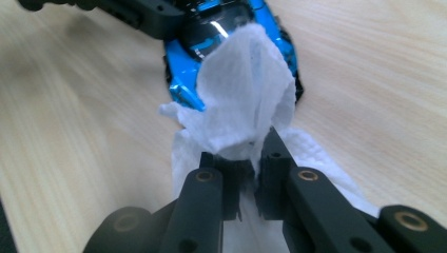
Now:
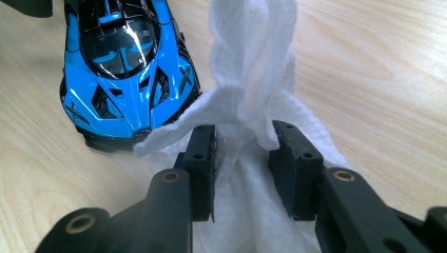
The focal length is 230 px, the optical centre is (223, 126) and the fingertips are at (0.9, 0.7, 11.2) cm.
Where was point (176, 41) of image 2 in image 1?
[274, 24]
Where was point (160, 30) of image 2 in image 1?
[254, 14]
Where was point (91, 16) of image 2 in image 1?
[187, 6]
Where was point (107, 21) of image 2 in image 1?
[204, 9]
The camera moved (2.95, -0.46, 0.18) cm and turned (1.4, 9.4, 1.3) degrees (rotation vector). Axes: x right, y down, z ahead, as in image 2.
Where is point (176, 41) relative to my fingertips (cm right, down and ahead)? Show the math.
In image 1: (274, 24)
Lens distortion: small
Without the rotation = (274, 24) rotated by (-1.4, -9.4, -1.3) degrees = (233, 32)
Disparity in x = 233 − 176 = 57 px
Pixels from centre = 233 − 223 = 10 px
Depth = (focal length × move right − pixels from centre × move ahead) / disparity = (230 × 2.95 − 10 × 0.18) / 57 = (678.5 − 1.8) / 57 = 676.7 / 57 = 11.9 cm
Right of the camera = (x − centre x) × depth / focal length = (176 − 223) × 11.9 / 230 = -2.4 cm
Down from the camera = (y − centre y) × depth / focal length = (41 − 126) × 11.9 / 230 = -4.4 cm
From the fingertips = (right, down, depth) − fingertips = (-2.4, -4.4, 11.9) − (0.9, 0.7, 11.2) = (-3.3, -5.1, 0.7) cm
If I closed now, would that point be between the fingertips? no
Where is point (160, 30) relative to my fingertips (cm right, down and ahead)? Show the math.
In image 1: (254, 14)
Lens distortion: small
Without the rotation = (254, 14) rotated by (-1.4, -9.4, -1.3) degrees = (214, 21)
Disparity in x = 214 − 160 = 54 px
Pixels from centre = 214 − 223 = -9 px
Depth = (focal length × move right − pixels from centre × move ahead) / disparity = (230 × 2.95 − (-9) × 0.18) / 54 = (678.5 − (-1.62)) / 54 = 680.12 / 54 = 12.6 cm
Right of the camera = (x − centre x) × depth / focal length = (160 − 223) × 12.6 / 230 = -3.5 cm
Down from the camera = (y − centre y) × depth / focal length = (30 − 126) × 12.6 / 230 = -5.3 cm
From the fingertips = (right, down, depth) − fingertips = (-3.5, -5.3, 12.6) − (0.9, 0.7, 11.2) = (-4.4, -6.0, 1.4) cm
If I closed now, would that point be between the fingertips? no
